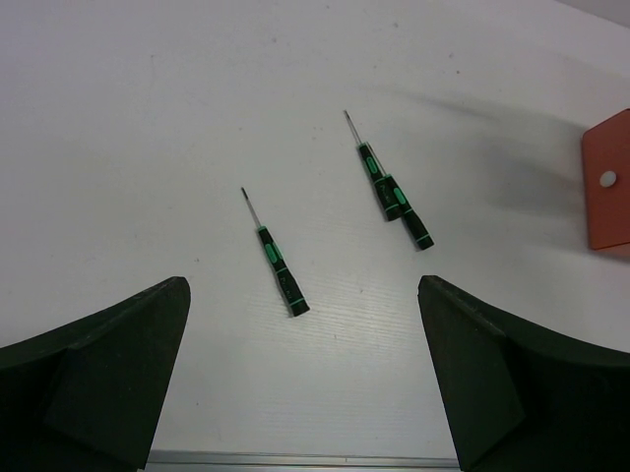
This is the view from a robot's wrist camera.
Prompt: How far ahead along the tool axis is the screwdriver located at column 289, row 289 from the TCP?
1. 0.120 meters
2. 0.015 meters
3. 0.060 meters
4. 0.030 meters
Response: 1

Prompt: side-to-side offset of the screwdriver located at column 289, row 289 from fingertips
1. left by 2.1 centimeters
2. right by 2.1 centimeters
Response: 1

